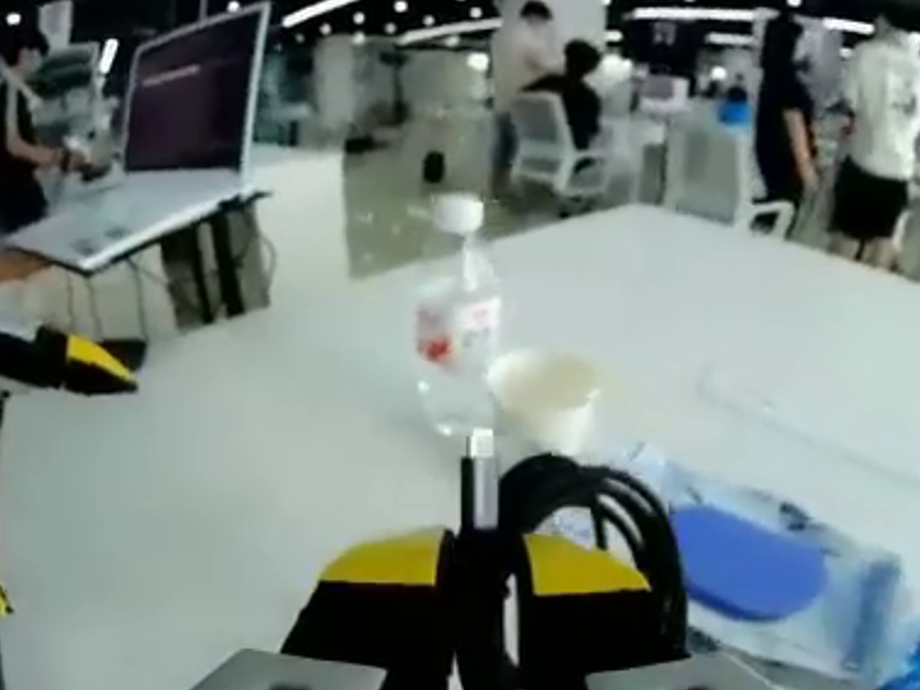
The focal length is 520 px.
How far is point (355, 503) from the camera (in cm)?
31.5
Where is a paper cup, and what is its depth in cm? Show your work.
Pixel: (547, 391)
Edges: (496, 406), (596, 398)
Apparent size = √((596 − 496)² + (406 − 398)²) = 100 px
Actual size ≈ 5.8 cm
Distance from the camera = focal length × actual size ÷ apparent size = 520 × 5.8 ÷ 100 = 30.2 cm
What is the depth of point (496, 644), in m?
0.106
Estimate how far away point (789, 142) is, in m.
2.158
